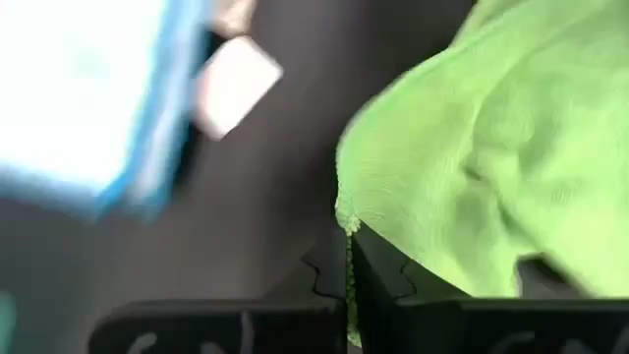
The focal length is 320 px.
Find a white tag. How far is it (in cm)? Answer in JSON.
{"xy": [241, 73], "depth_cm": 18.6}
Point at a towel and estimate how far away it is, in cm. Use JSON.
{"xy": [484, 152], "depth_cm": 16.7}
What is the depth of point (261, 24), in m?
0.186
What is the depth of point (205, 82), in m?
0.184
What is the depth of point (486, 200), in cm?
16.7
